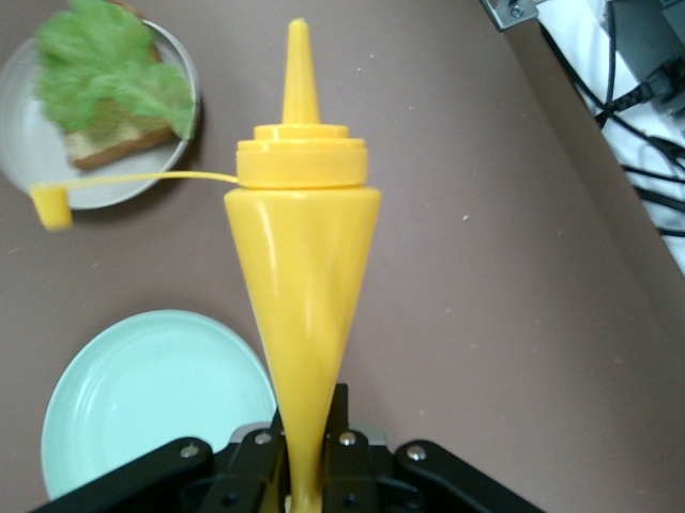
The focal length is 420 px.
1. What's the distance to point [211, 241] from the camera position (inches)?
About 15.1 inches
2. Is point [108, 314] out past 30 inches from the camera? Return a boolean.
False
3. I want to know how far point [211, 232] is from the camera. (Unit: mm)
About 385 millimeters
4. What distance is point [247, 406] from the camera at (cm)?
About 35.0 centimeters
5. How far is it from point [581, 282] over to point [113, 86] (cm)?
About 44.8 centimeters
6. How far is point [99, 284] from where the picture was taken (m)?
About 0.382 meters
